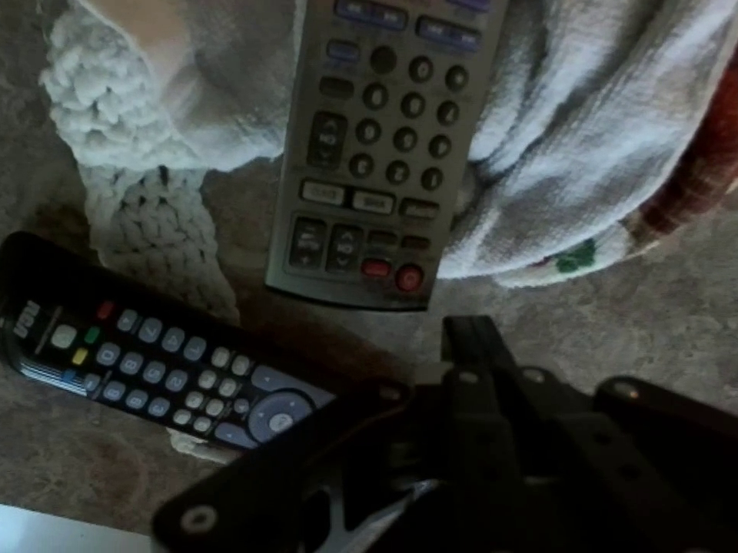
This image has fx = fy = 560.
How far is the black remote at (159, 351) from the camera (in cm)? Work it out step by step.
Real size ≈ 4.6 cm
Edges: (131, 414), (181, 303)
Apparent size = √((181 - 131)² + (414 - 303)²) = 122 px
Depth = focal length · real size / apparent size = 560 · 4.6 / 122 = 21.1 cm
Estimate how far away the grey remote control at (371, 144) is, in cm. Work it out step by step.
Real size ≈ 4.8 cm
Edges: (286, 130), (466, 160)
Apparent size = √((466 - 286)² + (160 - 130)²) = 182 px
Depth = focal length · real size / apparent size = 560 · 4.8 / 182 = 14.8 cm
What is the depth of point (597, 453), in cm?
9.4
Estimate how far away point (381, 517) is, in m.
0.117
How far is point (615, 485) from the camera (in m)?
0.086
